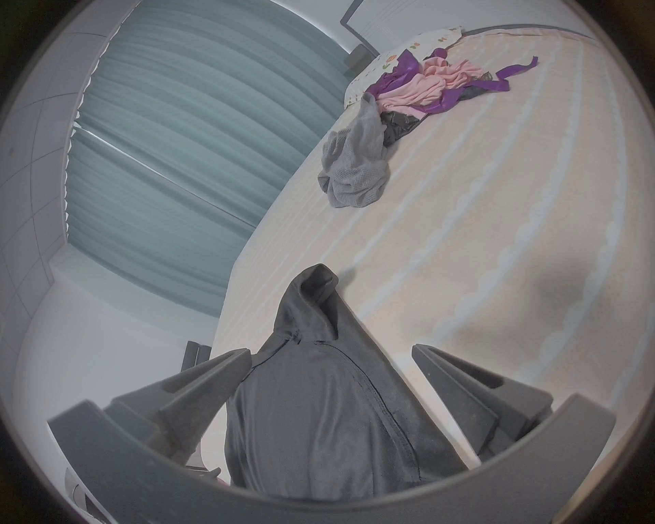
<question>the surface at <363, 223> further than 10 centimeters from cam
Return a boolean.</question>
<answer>true</answer>
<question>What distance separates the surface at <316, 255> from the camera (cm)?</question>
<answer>37.0 centimeters</answer>
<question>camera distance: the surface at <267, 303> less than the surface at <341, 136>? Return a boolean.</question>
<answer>false</answer>
